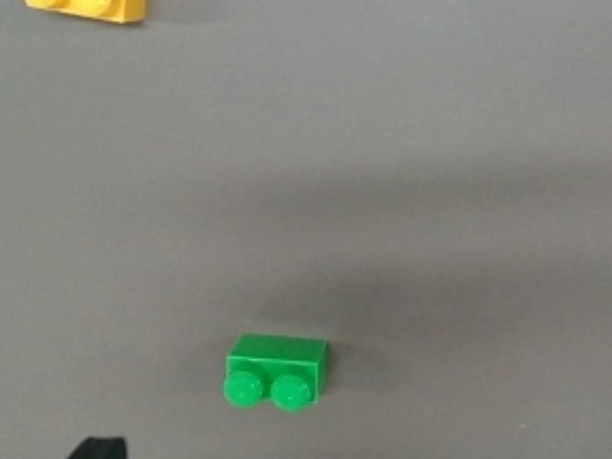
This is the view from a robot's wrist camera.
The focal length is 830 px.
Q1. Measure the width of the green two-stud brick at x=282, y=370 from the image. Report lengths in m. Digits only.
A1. 0.067

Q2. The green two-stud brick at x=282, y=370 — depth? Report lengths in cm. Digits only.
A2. 55.4

